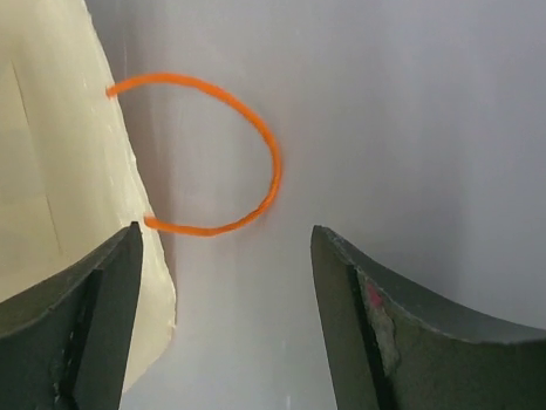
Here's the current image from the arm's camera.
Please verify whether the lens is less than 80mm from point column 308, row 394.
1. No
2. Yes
1
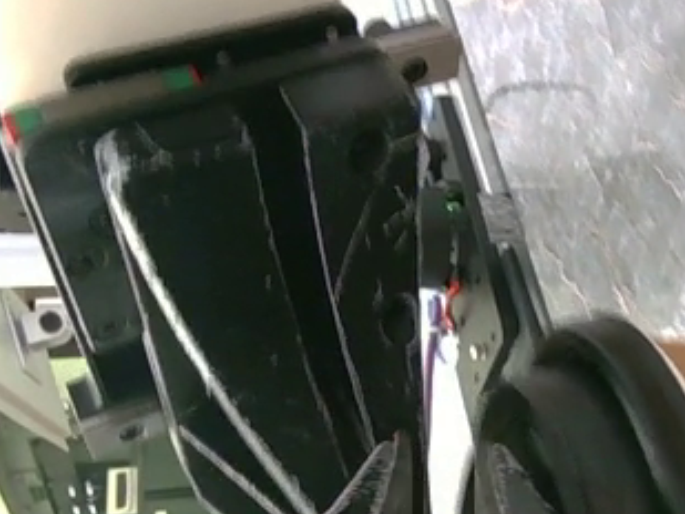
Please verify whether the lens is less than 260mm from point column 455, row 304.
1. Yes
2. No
2
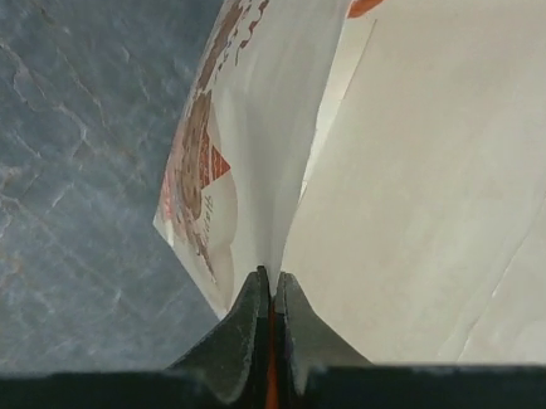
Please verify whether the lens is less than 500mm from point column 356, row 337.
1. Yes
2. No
1
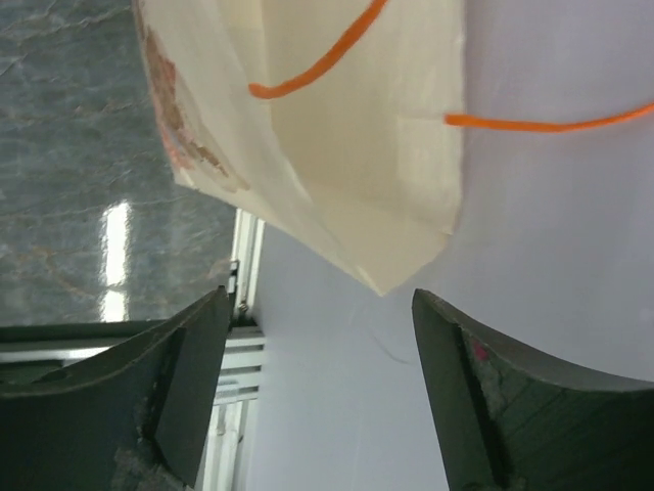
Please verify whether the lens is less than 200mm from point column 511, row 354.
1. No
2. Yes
2
